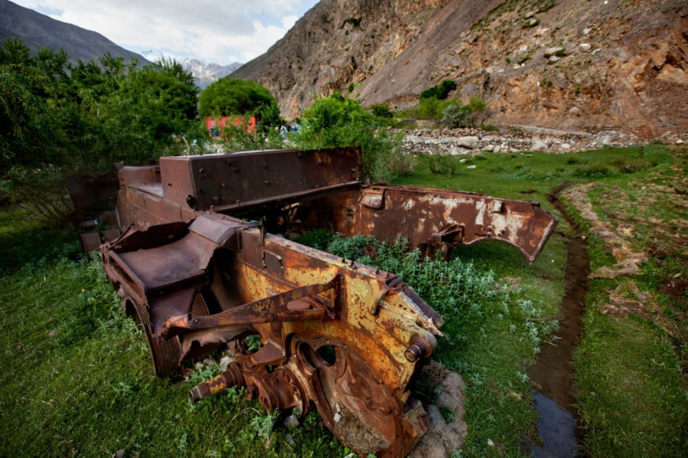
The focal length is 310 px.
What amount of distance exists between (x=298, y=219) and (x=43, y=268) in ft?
13.6

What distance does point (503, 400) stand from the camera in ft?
8.50

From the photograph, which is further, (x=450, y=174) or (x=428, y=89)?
(x=428, y=89)

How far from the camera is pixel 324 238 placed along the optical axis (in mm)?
4852

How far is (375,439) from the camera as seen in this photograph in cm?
204

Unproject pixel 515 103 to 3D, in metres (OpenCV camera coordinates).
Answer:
(11.83, -8.66, 21.41)

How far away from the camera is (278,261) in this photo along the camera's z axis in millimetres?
2375

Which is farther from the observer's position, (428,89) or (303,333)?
(428,89)

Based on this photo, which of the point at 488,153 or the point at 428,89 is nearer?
the point at 488,153

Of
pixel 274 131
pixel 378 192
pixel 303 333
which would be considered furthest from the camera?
pixel 274 131

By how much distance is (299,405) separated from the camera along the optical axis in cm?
235

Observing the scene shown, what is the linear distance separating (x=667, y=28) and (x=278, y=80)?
71.3 m

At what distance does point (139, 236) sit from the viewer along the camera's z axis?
2.78m

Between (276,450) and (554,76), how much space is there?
24744 millimetres

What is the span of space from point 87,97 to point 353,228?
8209 millimetres

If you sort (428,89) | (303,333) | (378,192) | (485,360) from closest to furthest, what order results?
(303,333) → (485,360) → (378,192) → (428,89)

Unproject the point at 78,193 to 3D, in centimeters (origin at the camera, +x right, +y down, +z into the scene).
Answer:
(-501, -67, 586)

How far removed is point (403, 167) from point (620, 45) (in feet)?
54.1

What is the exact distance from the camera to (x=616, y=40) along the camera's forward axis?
58.3 feet

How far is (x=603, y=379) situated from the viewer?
2797mm

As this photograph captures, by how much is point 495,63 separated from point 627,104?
44.1 ft

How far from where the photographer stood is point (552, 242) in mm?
5809

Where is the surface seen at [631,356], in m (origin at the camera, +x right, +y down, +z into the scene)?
(2.78, 1.23, 3.00)
